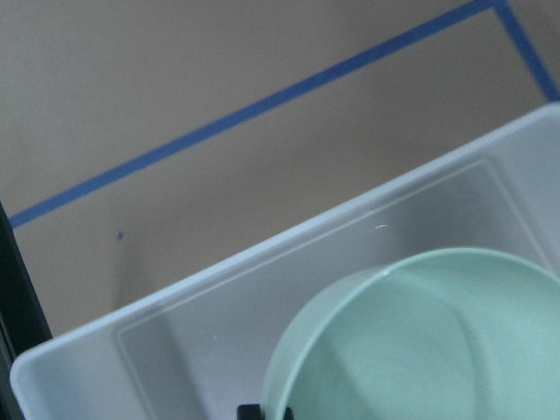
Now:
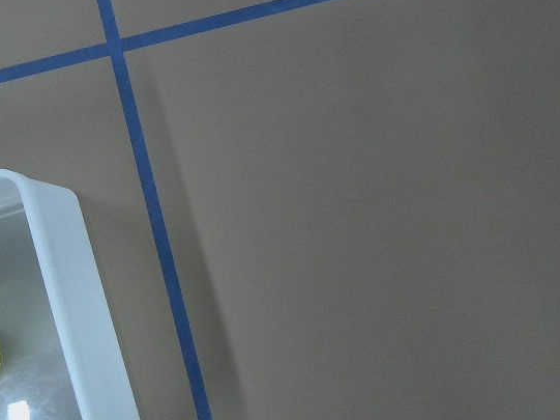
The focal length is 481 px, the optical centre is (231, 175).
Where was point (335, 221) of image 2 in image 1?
out of view
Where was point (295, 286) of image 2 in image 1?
out of view
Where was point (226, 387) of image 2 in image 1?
out of view
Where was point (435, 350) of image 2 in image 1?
out of view
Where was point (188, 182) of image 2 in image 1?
out of view
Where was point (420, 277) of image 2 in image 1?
out of view
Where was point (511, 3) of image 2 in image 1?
out of view
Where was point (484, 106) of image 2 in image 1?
out of view
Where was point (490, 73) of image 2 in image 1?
out of view
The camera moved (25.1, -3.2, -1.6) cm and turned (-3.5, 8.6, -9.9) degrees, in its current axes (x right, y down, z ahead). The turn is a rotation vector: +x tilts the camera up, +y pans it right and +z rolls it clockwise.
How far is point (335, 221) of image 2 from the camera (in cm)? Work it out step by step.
Match in image 1: out of view, so can't triangulate
Estimated depth ≈ 34.7 cm
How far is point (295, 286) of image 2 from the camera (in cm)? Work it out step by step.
Match in image 1: out of view, so can't triangulate
Estimated depth ≈ 34.6 cm
